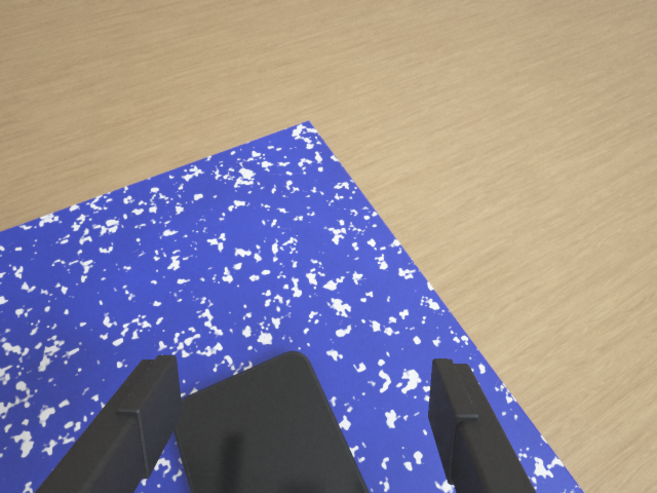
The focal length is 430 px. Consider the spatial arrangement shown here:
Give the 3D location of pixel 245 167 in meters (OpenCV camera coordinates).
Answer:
(-0.057, -0.055, 0.300)

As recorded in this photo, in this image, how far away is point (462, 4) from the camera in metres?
2.028

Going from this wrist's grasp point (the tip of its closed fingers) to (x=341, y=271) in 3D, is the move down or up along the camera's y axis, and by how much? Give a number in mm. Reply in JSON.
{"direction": "up", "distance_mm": 29}

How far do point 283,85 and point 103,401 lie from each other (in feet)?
5.316

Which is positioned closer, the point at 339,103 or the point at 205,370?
the point at 205,370

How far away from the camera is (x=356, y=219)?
0.283 m

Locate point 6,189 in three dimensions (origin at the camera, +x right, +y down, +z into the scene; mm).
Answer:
(-1017, -180, 1364)

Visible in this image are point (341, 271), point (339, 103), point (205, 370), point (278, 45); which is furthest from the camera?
point (278, 45)

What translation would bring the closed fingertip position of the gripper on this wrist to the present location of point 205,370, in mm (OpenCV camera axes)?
(-57, 21, 92)

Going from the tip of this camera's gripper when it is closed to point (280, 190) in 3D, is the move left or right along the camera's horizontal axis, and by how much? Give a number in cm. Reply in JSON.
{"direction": "left", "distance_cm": 2.5}

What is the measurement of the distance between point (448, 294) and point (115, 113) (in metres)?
1.309

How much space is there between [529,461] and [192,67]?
71.31 inches

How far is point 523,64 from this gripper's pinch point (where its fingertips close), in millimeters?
2051

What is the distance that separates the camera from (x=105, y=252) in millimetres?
261

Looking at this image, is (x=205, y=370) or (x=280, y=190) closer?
(x=205, y=370)

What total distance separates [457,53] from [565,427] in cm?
147.9

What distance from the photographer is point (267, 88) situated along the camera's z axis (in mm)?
1664

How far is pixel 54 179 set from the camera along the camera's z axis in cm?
139.4

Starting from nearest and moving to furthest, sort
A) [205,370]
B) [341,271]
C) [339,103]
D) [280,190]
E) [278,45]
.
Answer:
1. [205,370]
2. [341,271]
3. [280,190]
4. [339,103]
5. [278,45]

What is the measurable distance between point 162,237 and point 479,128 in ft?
5.139

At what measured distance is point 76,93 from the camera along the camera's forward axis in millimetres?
1594

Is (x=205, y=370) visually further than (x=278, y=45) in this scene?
No

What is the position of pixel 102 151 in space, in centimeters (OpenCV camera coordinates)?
(-76.7, -32.2, 146.3)

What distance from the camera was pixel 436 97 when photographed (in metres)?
1.693

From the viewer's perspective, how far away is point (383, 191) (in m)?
1.442

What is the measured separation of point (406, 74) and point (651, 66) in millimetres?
1091

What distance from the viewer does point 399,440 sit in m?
0.217
